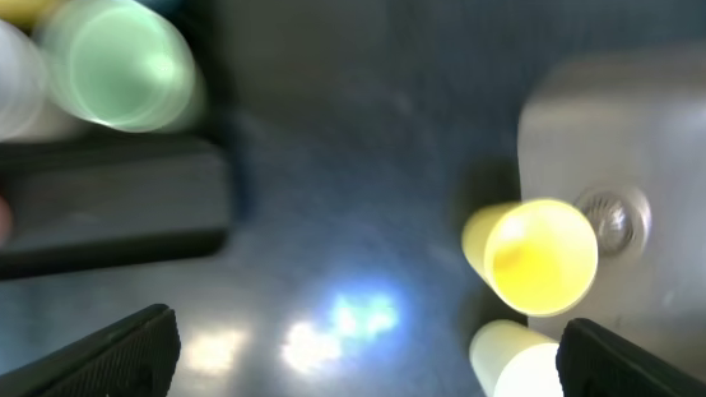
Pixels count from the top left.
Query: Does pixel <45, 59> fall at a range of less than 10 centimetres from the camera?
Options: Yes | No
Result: No
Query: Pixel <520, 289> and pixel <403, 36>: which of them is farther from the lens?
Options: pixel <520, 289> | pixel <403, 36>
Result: pixel <403, 36>
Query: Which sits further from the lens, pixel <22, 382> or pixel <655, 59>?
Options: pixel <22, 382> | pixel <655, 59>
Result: pixel <655, 59>
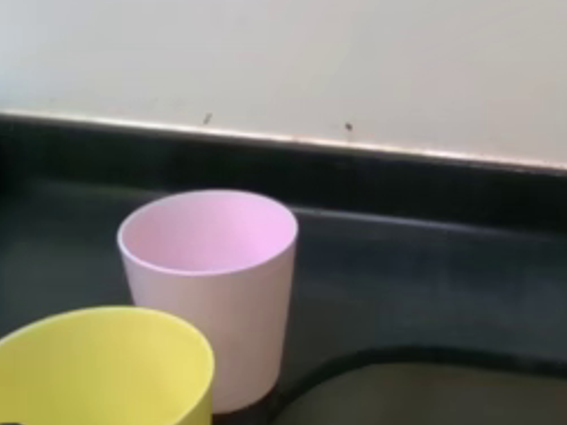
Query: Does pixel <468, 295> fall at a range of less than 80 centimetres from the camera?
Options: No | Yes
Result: Yes
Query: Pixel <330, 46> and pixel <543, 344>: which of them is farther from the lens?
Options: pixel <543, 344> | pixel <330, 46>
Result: pixel <330, 46>
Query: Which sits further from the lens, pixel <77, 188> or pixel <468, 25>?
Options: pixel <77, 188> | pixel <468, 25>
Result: pixel <77, 188>
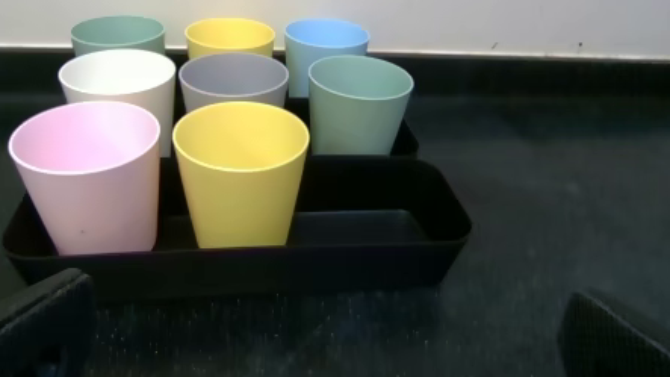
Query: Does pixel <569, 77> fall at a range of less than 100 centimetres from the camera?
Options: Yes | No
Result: Yes
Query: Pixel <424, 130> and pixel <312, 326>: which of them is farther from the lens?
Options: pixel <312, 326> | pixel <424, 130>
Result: pixel <424, 130>
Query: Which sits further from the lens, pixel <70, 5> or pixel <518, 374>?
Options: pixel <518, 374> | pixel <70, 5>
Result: pixel <70, 5>
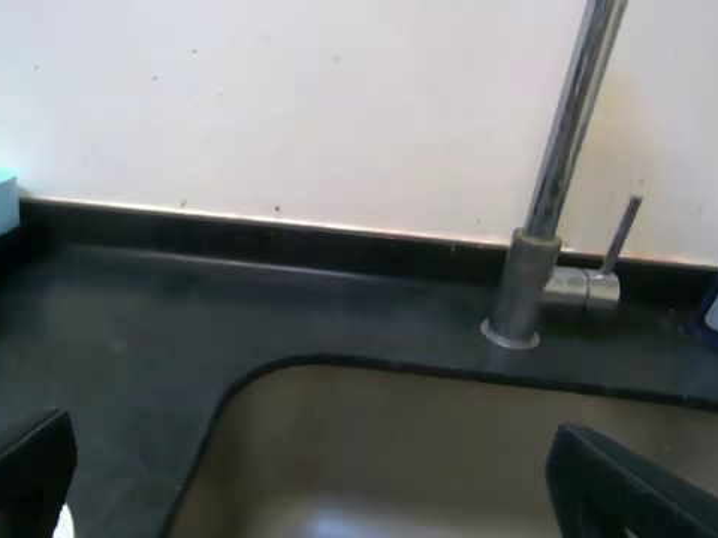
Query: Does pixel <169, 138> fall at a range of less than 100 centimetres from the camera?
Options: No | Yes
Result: Yes
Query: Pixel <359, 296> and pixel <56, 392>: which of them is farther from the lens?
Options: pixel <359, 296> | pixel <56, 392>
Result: pixel <359, 296>
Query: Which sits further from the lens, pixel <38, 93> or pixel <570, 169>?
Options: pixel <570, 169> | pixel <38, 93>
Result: pixel <38, 93>
